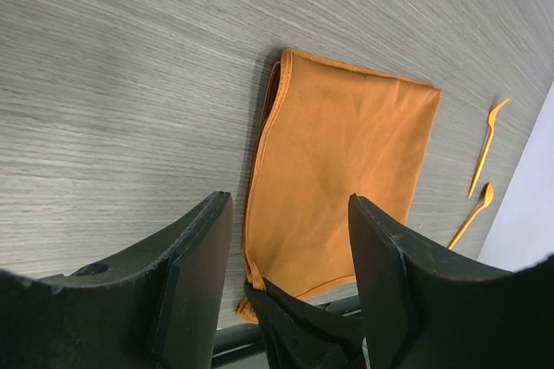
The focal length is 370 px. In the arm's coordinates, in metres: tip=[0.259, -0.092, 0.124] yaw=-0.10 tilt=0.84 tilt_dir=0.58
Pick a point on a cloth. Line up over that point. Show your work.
Cloth: pixel (345, 129)
Where the gripper would land: (171, 130)
Gap right in the image ~ 0.162 m
Gap up in the image ~ -0.035 m
Image right, in the arm's axes = (cos(yaw), sin(yaw)) = (cos(-0.10), sin(-0.10)) = (0.995, -0.100)
Image up, in the arm's axes = (-sin(yaw), cos(yaw)) = (0.100, 0.995)
Move = gap right * image right + gap up * image up = 0.162 * (0.995, -0.100) + (-0.035) * (0.100, 0.995) = (0.158, -0.051) m
New position = tip + move = (0.259, -0.092) + (0.158, -0.051) = (0.417, -0.143) m
Length of the move = sqrt(0.158**2 + (-0.051)**2) = 0.166 m
Lined up to begin with (within 0.02 m)? 0.166 >= 0.02, so no
